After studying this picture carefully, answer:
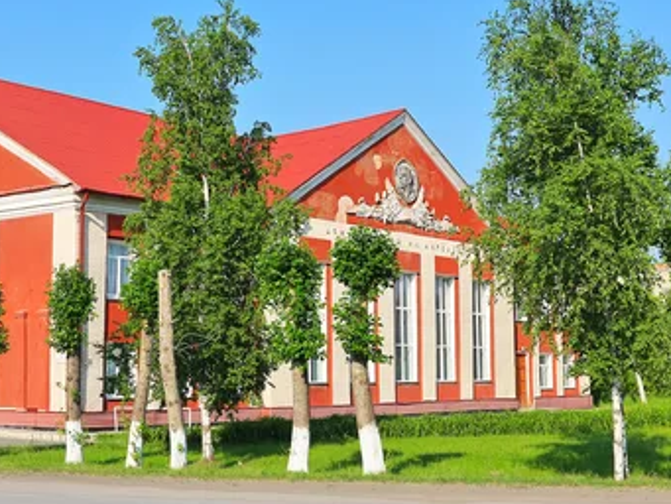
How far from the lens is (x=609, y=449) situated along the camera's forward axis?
28.7 m

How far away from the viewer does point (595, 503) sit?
16.1 m

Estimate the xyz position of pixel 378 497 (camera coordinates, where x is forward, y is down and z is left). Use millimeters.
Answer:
(17356, 3646, -638)

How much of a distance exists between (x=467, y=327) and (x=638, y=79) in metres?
23.3

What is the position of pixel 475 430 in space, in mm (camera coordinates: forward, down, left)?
(35325, 5366, -4193)

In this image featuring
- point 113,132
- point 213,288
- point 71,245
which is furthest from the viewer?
point 113,132

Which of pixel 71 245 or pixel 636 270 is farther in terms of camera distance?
pixel 71 245

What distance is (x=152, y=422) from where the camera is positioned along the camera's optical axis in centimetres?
3202

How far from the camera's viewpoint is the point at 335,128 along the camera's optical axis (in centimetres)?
4247

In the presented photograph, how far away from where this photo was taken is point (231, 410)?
25464 mm

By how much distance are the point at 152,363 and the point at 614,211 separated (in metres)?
10.2

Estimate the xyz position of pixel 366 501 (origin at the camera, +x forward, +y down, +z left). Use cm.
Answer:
(1667, 356, -44)

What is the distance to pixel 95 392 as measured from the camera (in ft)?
103

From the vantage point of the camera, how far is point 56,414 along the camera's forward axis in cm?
3092

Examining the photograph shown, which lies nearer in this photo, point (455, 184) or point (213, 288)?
point (213, 288)

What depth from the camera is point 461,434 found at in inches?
1372

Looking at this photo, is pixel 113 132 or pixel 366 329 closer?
pixel 366 329

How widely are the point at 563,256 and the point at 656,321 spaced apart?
76.8 inches

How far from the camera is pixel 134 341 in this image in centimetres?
2617

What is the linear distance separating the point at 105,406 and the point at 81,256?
13.7 ft

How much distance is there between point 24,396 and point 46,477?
1054 centimetres

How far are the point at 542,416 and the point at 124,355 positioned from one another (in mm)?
15837

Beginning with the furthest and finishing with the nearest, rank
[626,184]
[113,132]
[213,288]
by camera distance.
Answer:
[113,132]
[213,288]
[626,184]
